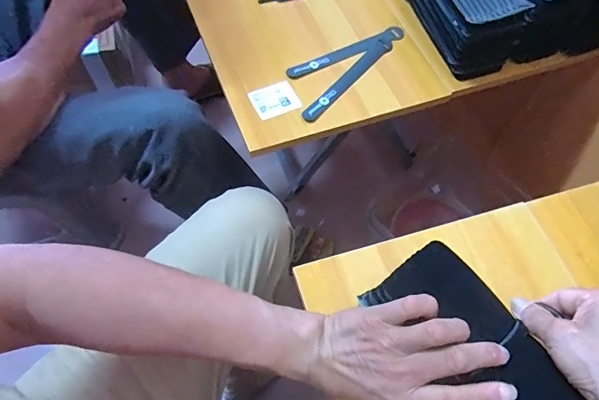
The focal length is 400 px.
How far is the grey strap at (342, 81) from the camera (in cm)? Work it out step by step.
Opposite edges: (304, 121), (389, 41)
Actual size ~ 16.5 cm
Size in the image = sqrt((389 - 304)**2 + (121 - 41)**2) = 117 px
Depth = focal length * actual size / size in the image = 400 * 16.5 / 117 = 56.4 cm
